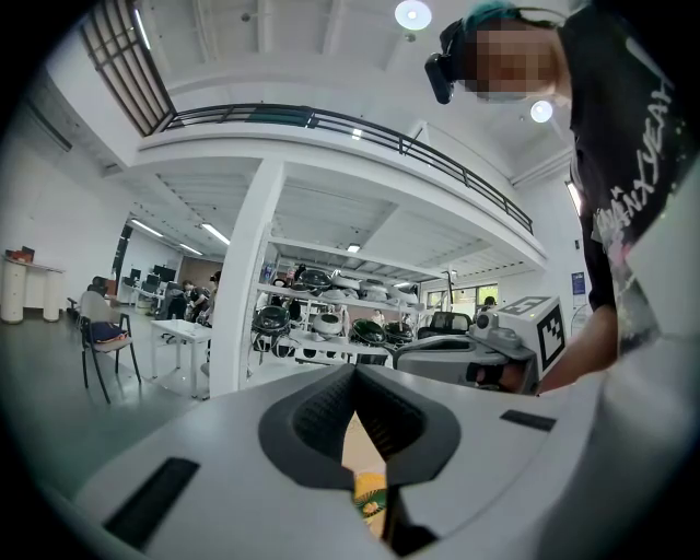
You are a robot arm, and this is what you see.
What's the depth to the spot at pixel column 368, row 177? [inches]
The depth is 59.8 in.
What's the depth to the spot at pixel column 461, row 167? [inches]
The depth is 87.8 in.
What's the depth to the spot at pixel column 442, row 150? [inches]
The depth is 104.2 in.
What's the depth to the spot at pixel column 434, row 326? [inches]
The depth is 48.5 in.
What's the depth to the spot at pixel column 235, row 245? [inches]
The depth is 45.7 in.
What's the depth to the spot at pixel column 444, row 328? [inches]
The depth is 48.4 in.
